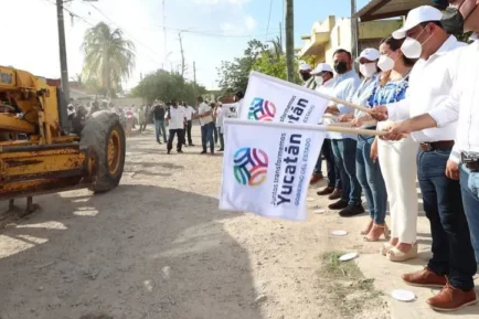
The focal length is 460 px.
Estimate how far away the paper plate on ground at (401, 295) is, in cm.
304.7
